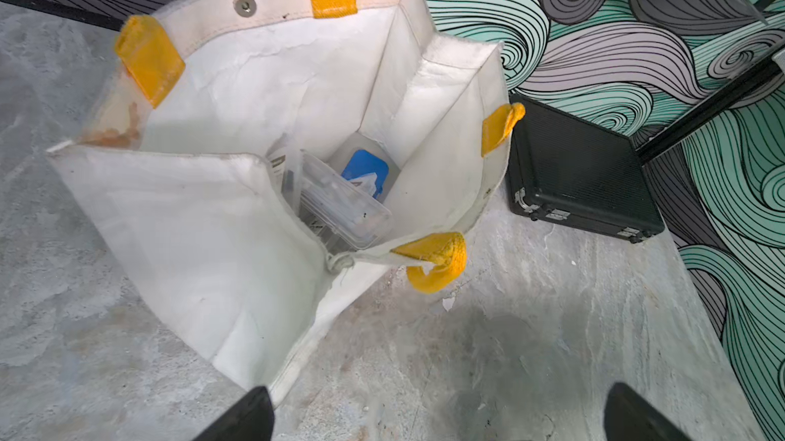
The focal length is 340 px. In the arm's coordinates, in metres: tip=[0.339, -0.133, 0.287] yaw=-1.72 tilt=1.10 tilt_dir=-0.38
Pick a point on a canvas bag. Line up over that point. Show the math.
Canvas bag: pixel (322, 58)
Where the gripper would land: (311, 427)
Gap right in the image: about -0.062 m (as if seen from straight overhead; perspective puts the point's pixel right of the landing spot)
Gap up in the image: about 0.266 m
Image right, in the arm's axes = (cos(yaw), sin(yaw)) = (cos(-1.72), sin(-1.72)) = (-0.149, -0.989)
Image up, in the arm's axes = (-sin(yaw), cos(yaw)) = (0.989, -0.149)
Move = gap right * image right + gap up * image up = -0.062 * (-0.149, -0.989) + 0.266 * (0.989, -0.149) = (0.272, 0.022) m
Target = tip + move = (0.339, -0.133) + (0.272, 0.022) = (0.611, -0.111) m
Length of the move = sqrt(0.272^2 + 0.022^2) = 0.273 m
Lined up to begin with (within 0.02 m)? 0.273 >= 0.02, so no
